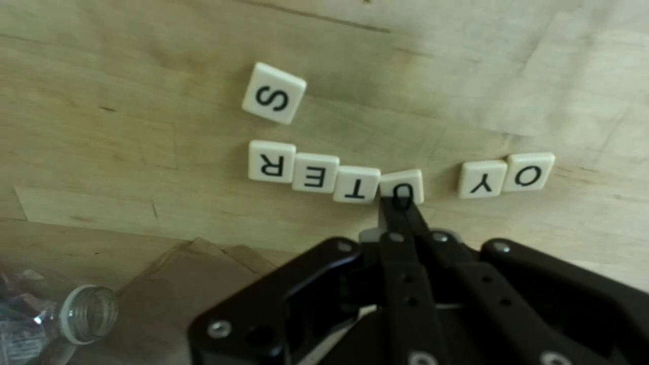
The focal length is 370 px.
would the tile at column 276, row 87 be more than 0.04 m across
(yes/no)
no
